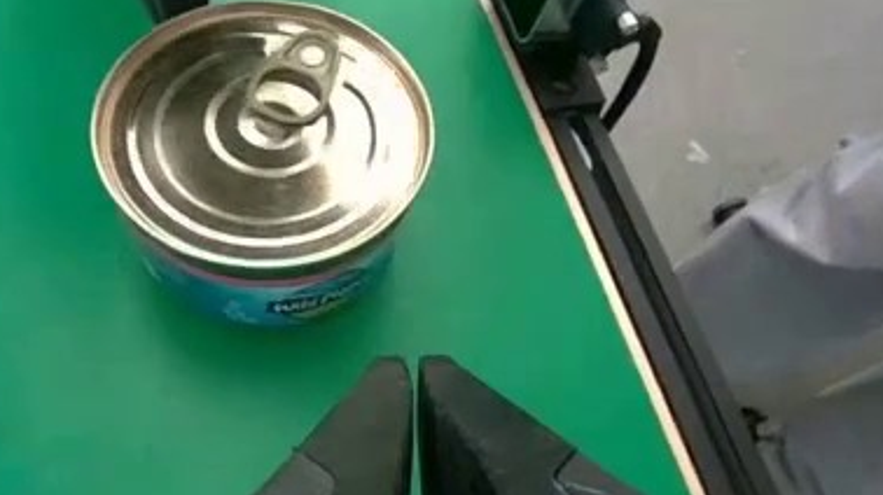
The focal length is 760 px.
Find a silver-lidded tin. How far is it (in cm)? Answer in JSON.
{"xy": [262, 110], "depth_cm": 18.5}
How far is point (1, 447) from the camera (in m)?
0.186
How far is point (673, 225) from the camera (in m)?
1.234
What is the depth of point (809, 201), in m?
0.741
